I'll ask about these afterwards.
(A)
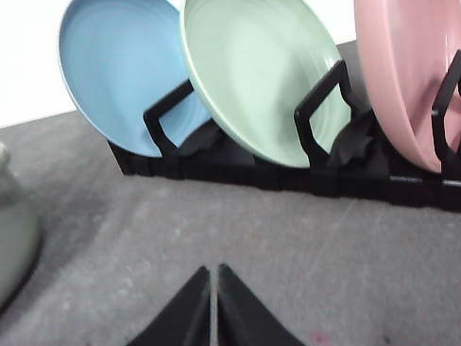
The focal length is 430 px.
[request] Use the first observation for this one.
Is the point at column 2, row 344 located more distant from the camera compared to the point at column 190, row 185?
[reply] No
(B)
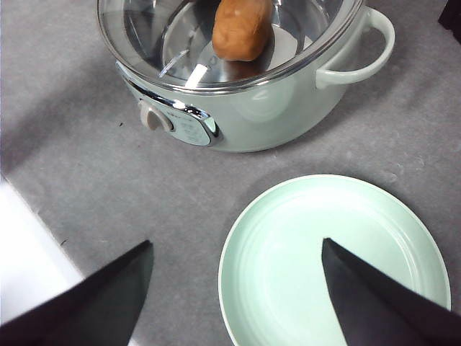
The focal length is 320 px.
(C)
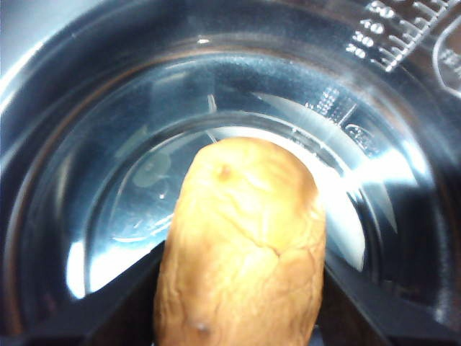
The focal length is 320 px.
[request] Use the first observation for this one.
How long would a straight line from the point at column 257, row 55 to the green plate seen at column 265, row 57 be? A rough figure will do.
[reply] About 1 centimeter
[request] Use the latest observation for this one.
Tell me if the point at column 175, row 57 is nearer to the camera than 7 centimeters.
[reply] No
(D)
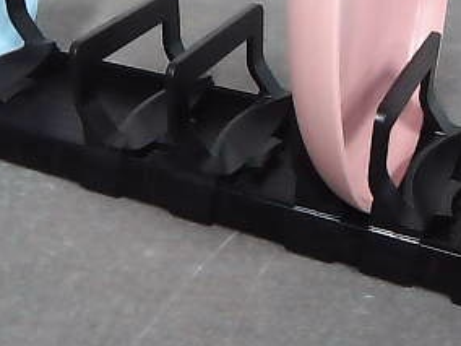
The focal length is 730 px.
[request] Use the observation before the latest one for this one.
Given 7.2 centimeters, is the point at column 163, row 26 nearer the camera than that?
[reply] No
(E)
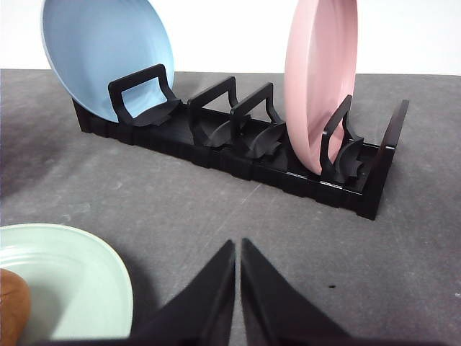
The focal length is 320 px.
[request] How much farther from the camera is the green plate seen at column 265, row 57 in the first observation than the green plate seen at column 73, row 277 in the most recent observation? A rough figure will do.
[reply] 17 centimeters
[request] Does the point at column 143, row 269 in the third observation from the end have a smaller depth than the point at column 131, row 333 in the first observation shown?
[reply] Yes
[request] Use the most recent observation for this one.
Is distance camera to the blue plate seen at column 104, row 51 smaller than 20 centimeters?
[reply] No
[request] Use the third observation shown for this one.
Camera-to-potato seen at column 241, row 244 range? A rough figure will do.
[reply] About 8 centimeters
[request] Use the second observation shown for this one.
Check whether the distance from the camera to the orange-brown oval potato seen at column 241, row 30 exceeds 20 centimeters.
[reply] Yes
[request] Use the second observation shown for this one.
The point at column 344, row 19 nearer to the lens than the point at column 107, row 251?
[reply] Yes
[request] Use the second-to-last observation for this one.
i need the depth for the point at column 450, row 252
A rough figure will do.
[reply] About 32 centimeters
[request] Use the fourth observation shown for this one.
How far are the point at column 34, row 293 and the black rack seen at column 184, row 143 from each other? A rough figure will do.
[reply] About 10 centimeters
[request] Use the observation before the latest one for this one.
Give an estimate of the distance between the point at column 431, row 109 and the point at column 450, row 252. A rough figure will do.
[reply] About 11 centimeters
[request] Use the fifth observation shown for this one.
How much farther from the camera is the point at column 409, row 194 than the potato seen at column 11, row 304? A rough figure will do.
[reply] About 15 centimeters
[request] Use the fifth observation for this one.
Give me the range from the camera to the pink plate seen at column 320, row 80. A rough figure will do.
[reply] About 37 centimeters
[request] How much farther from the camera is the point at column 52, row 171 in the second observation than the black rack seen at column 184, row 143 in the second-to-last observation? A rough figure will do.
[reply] 6 centimeters
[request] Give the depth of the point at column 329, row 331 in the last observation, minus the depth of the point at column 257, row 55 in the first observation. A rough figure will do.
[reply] -34 centimeters
